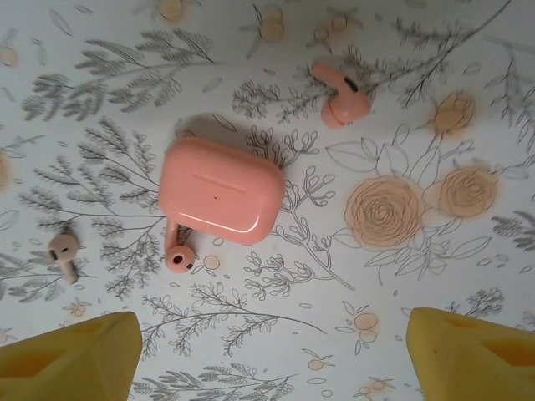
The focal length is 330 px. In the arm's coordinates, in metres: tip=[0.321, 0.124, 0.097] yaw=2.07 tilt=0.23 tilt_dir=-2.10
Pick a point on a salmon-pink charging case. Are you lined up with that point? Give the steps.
Salmon-pink charging case: at (221, 191)
Where the gripper would land: (290, 229)
Offset right in the image: about -0.031 m
Offset up in the image: about 0.025 m
Image right, in the arm's axes = (cos(yaw), sin(yaw)) = (cos(2.07), sin(2.07)) = (-0.479, 0.878)
Image up, in the arm's axes = (-sin(yaw), cos(yaw)) = (-0.878, -0.479)
Move = offset right * image right + offset up * image up = -0.031 * (-0.479, 0.878) + 0.025 * (-0.878, -0.479) = (-0.007, -0.039) m
New position = tip + move = (0.321, 0.124) + (-0.007, -0.039) = (0.314, 0.085) m
Length of the move = sqrt((-0.007)^2 + (-0.039)^2) = 0.040 m
Lined up (within 0.02 m)? 0.040 >= 0.02, so no
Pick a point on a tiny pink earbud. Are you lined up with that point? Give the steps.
Tiny pink earbud: at (349, 104)
Where the gripper would land: (290, 229)
Offset right in the image: about 0.026 m
Offset up in the image: about 0.063 m
Image right, in the arm's axes = (cos(yaw), sin(yaw)) = (cos(2.07), sin(2.07)) = (-0.479, 0.878)
Image up, in the arm's axes = (-sin(yaw), cos(yaw)) = (-0.878, -0.479)
Move = offset right * image right + offset up * image up = 0.026 * (-0.479, 0.878) + 0.063 * (-0.878, -0.479) = (-0.068, -0.007) m
New position = tip + move = (0.321, 0.124) + (-0.068, -0.007) = (0.253, 0.117) m
Length of the move = sqrt((-0.068)^2 + (-0.007)^2) = 0.068 m
Lined up (within 0.02 m)? 0.068 >= 0.02, so no
